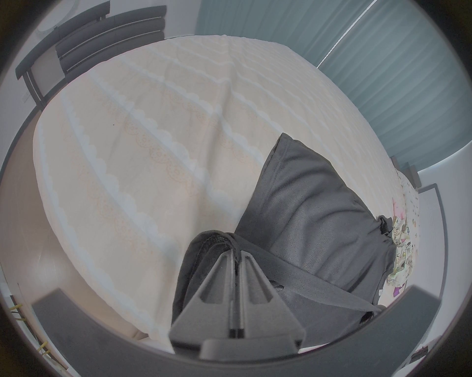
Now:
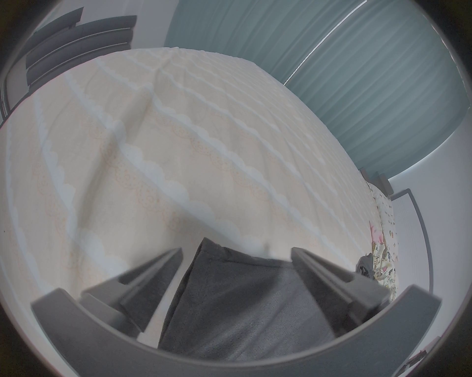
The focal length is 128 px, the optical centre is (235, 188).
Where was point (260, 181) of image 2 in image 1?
[304, 123]
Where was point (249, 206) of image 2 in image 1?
[299, 132]
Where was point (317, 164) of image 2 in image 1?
[344, 129]
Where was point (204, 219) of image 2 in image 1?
[278, 130]
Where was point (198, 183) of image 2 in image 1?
[273, 115]
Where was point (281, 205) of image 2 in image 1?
[317, 139]
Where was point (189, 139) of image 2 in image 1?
[263, 95]
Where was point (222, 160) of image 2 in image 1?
[282, 108]
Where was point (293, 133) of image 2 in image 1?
[324, 105]
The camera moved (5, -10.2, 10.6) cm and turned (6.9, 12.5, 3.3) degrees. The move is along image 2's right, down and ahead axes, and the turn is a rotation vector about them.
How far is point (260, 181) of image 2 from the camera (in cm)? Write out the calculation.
Same point in image 1: (304, 123)
Lens distortion: too large to triangulate
Depth: about 16.5 cm
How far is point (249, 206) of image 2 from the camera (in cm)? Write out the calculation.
Same point in image 1: (299, 132)
Lens distortion: too large to triangulate
Depth: about 14.0 cm
